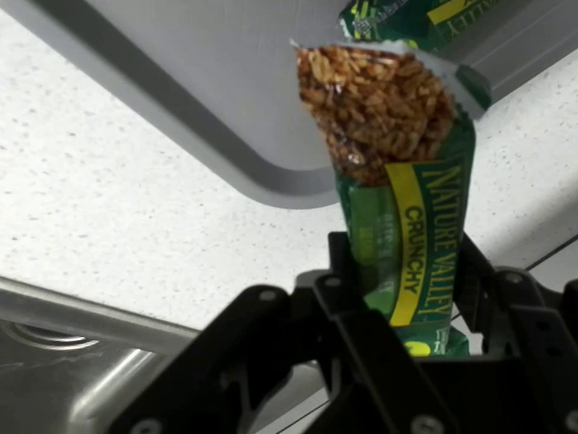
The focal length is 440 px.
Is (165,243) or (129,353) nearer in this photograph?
(165,243)

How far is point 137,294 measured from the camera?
33.7cm

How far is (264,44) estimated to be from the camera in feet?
0.712

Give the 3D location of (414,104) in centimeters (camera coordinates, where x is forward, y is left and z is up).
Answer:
(11.7, -3.4, 3.1)

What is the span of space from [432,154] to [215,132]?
144 mm

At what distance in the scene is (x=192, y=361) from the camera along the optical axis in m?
0.096

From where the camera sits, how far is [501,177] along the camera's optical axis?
0.314 meters

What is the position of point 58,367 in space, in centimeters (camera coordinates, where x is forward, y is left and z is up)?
(60.7, 30.5, -19.9)

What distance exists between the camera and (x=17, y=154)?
0.241m

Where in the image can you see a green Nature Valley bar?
[410,229]

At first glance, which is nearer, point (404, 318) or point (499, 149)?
point (404, 318)

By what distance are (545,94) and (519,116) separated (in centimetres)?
1.9

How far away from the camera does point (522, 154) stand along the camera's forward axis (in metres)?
0.300

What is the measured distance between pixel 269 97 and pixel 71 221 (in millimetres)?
145

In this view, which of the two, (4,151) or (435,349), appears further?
(4,151)

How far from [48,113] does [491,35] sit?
0.235m

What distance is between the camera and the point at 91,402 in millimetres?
676

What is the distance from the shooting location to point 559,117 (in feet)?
0.925
